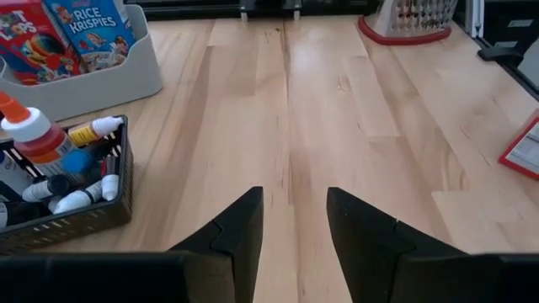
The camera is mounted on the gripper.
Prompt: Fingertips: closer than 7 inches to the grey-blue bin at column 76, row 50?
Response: nope

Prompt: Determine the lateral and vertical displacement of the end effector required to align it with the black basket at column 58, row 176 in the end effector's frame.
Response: 7.8 inches to the left; 1.7 inches down

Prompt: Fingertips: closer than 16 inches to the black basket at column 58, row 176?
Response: yep

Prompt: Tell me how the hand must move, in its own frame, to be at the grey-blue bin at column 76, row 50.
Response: 11.0 inches to the left; 2.5 inches up; 11.7 inches forward

